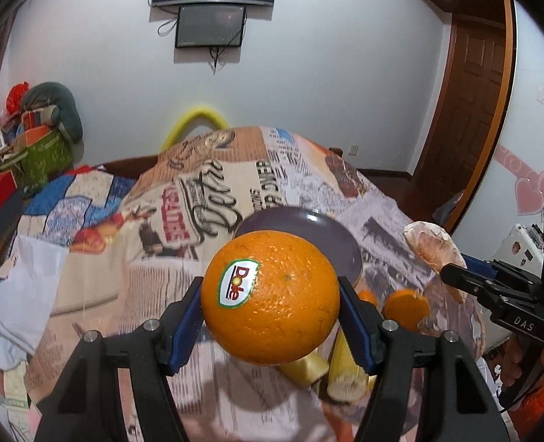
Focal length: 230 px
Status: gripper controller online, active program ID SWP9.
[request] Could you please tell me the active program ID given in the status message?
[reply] SWP9
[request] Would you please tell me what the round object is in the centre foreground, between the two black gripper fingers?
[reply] It is an orange with a small sticker on it.
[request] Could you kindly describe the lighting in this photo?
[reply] Bright and fairly even.
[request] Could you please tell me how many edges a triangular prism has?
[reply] Nine edges.
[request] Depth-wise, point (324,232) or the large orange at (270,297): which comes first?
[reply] large orange at (270,297)
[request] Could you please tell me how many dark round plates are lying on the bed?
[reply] There is one dark round plate on the bed.
